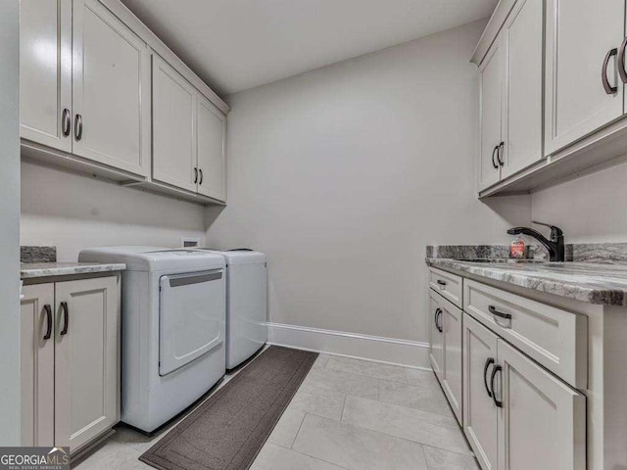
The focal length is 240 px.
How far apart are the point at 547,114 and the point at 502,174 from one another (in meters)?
0.41

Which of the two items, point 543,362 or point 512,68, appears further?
point 512,68

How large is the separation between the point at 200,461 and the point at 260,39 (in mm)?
2665

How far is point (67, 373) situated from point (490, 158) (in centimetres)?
251

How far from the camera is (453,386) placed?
129cm

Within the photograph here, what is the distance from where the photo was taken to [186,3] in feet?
5.24

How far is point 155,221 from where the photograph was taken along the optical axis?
6.82 ft

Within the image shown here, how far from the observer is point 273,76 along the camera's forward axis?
2.31m

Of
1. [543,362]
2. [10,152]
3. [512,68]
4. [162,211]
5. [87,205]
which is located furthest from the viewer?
[162,211]

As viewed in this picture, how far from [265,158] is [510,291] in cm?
216

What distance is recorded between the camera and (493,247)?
5.81 ft

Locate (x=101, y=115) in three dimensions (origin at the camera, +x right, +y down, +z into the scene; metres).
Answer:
(-1.22, -0.69, 1.40)

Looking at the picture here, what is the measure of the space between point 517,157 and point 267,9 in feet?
6.02

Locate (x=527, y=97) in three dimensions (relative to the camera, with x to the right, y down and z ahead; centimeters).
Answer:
(108, -69, 122)

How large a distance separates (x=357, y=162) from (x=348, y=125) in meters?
0.34

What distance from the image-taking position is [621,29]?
30.2 inches

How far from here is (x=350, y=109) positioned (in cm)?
212

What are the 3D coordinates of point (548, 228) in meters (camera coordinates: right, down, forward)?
(1.51, -0.04, 1.56)

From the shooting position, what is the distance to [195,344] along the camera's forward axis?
1.44m

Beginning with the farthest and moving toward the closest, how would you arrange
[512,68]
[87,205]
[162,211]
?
[162,211] > [87,205] > [512,68]

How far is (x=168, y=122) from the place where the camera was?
6.05 feet

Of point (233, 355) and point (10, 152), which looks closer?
point (10, 152)

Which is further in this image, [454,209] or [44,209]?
[454,209]
